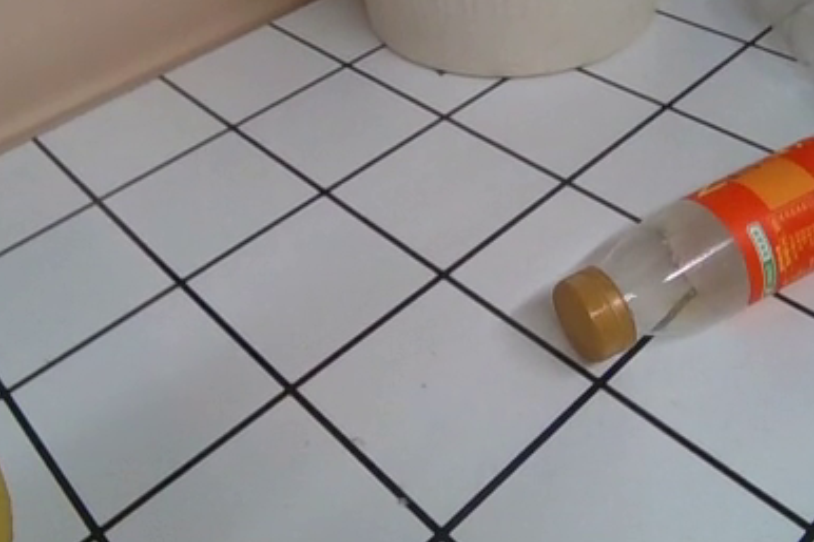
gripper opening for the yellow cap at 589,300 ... 3 centimeters.
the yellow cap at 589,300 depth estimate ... 36 centimeters.
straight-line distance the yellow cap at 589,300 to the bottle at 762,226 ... 8 centimeters.
